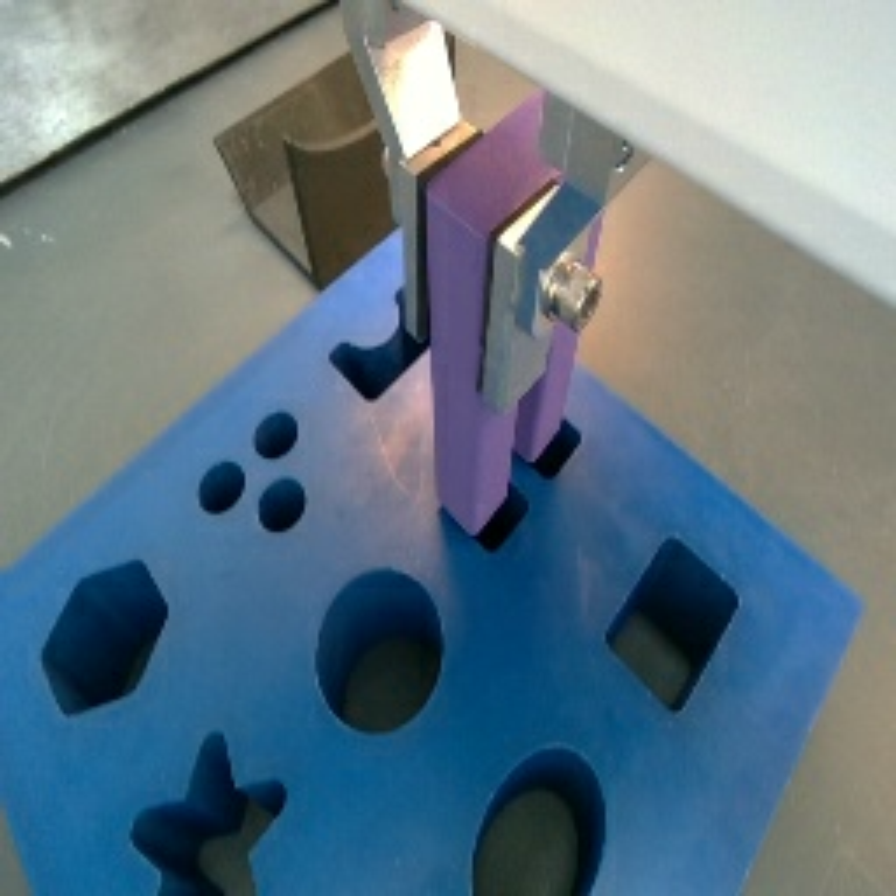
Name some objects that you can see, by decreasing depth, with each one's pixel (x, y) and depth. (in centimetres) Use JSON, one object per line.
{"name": "brown translucent plastic block", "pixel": [306, 166], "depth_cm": 29.0}
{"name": "blue shape sorter board", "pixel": [274, 603], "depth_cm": 19.3}

